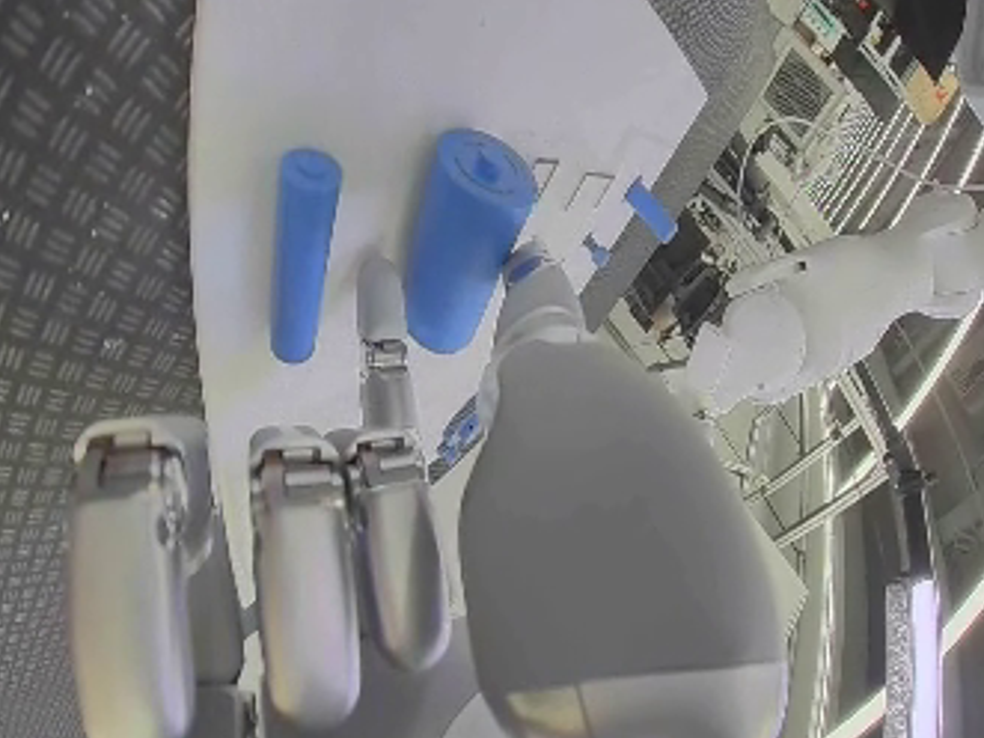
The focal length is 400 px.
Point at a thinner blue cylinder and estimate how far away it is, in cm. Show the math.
Pixel: (304, 251)
Opposite edges: (297, 361), (311, 151)
Span in the image = sqrt((311 - 297)^2 + (361 - 151)^2) = 210 px
Real span: about 4.9 cm
Depth = focal length * real span / span in the image = 400 * 4.9 / 210 = 9.3 cm
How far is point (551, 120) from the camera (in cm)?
15.3
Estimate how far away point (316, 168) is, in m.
0.08
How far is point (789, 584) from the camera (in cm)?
103.3
